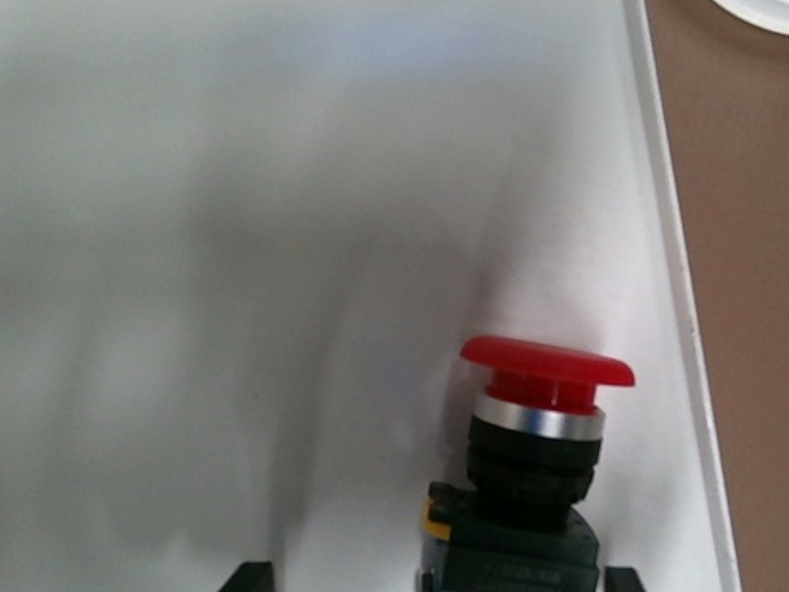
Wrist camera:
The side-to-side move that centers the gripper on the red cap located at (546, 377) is 2.3 centimetres to the right.
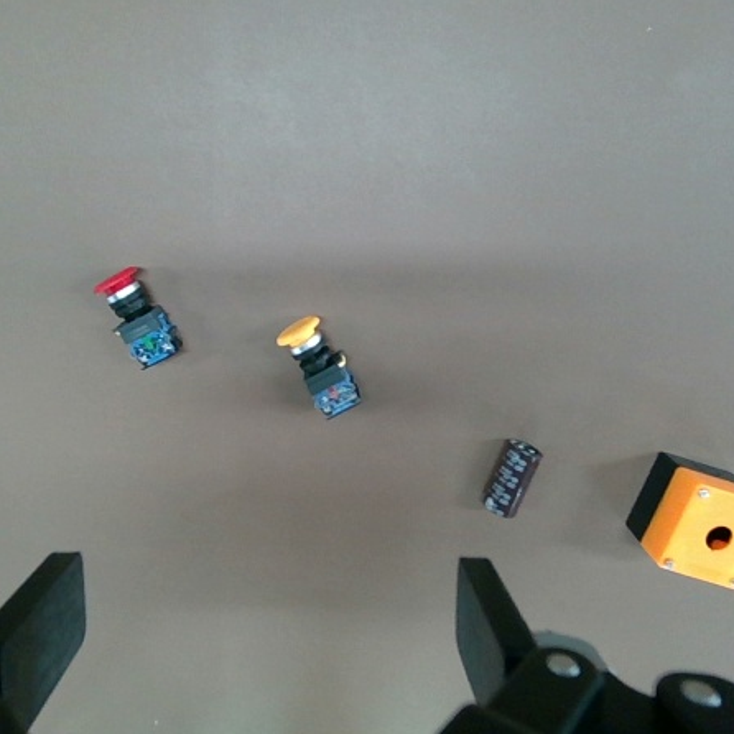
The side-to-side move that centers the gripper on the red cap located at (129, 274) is 13.7 centimetres to the left.
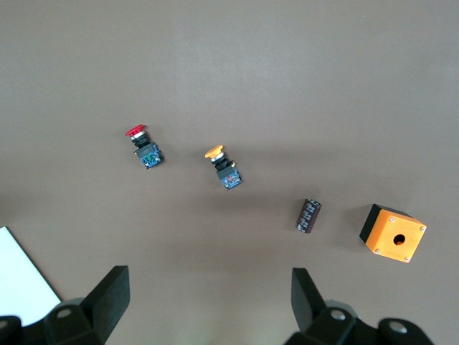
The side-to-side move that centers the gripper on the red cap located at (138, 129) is 15.6 centimetres to the left.
